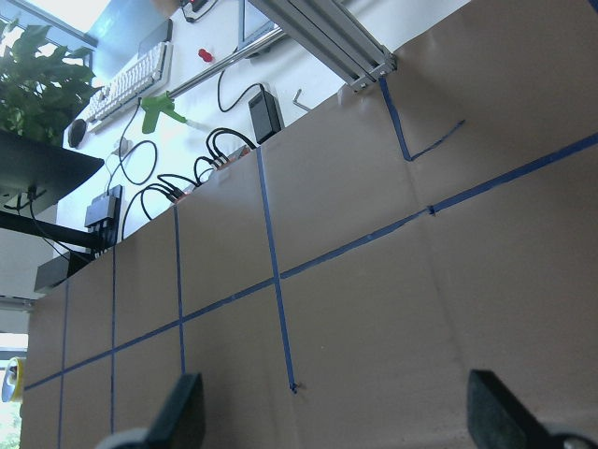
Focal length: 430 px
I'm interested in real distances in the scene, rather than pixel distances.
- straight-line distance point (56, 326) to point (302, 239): 32.7 in.
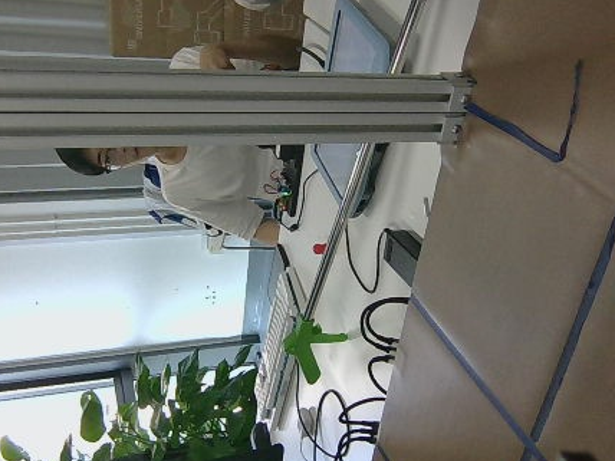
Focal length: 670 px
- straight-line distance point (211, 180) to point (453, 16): 39.5 in.
